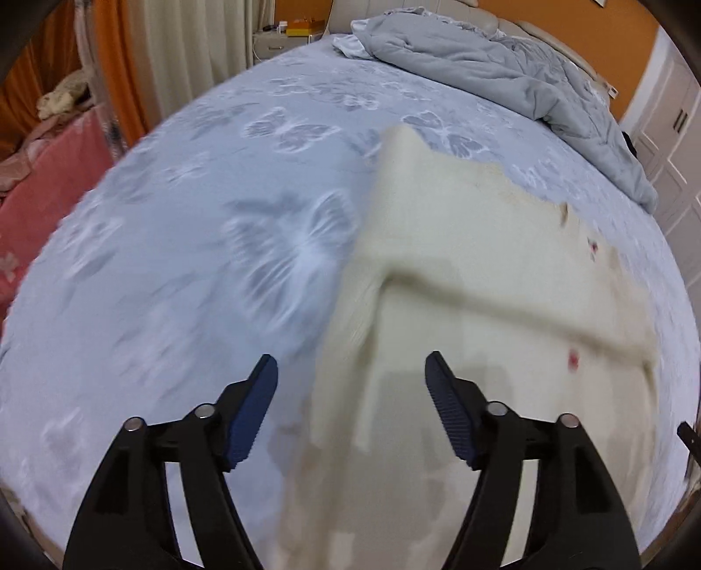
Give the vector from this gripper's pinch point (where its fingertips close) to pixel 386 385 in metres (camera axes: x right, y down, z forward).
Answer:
(0.024, 0.031, 0.038)

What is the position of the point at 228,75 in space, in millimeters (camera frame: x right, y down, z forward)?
(-695, -1197, 1072)

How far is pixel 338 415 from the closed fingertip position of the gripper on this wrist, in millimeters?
47

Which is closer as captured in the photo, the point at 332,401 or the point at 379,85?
the point at 332,401

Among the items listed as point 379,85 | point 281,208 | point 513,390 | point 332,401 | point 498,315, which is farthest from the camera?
point 379,85

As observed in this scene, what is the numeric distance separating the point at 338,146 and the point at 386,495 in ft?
1.144

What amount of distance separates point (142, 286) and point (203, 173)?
146 millimetres

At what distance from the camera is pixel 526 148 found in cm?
44.2

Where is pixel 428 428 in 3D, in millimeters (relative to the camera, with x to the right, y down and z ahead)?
(52, 95, 156)

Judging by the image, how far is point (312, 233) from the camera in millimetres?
224

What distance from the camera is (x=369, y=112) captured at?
0.372 m

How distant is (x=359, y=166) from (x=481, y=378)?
245mm

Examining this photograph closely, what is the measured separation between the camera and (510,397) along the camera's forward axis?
0.171m

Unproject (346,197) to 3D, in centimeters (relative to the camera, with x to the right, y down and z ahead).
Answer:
(-0.4, -8.6, 25.3)

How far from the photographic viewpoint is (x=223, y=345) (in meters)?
0.166

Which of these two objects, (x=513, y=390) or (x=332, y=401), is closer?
(x=332, y=401)

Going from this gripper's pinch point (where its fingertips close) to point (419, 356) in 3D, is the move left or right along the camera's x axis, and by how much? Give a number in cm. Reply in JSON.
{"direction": "right", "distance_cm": 4.9}

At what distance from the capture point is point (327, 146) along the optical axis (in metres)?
0.298

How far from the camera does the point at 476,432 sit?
6.6 cm

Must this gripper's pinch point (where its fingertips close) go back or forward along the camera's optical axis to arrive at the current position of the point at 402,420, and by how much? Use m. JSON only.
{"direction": "forward", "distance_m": 0.027}

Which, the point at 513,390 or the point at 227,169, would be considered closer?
the point at 513,390

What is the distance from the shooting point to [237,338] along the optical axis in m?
0.170

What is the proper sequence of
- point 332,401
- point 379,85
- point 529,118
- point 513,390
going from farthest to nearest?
point 529,118, point 379,85, point 513,390, point 332,401

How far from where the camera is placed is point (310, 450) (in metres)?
0.135

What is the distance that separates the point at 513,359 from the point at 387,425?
120 mm

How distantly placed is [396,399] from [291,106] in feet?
1.395

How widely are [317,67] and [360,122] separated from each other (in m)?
0.359
